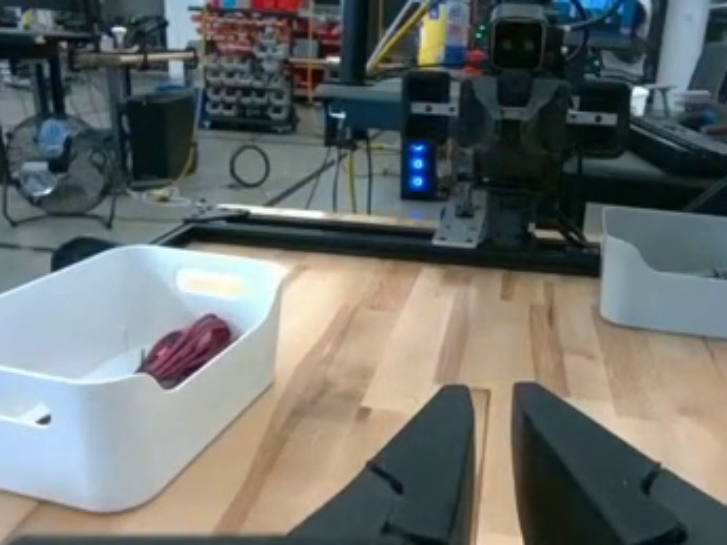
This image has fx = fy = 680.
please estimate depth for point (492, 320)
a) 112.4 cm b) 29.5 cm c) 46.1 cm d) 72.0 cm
c
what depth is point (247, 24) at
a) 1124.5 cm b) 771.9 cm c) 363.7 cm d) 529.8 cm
c
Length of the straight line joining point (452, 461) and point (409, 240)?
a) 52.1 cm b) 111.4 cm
a
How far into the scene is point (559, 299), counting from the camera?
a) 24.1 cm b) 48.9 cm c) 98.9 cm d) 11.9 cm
b
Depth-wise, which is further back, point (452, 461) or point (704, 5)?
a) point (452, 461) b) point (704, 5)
b
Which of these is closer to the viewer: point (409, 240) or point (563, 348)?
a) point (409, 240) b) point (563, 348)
b
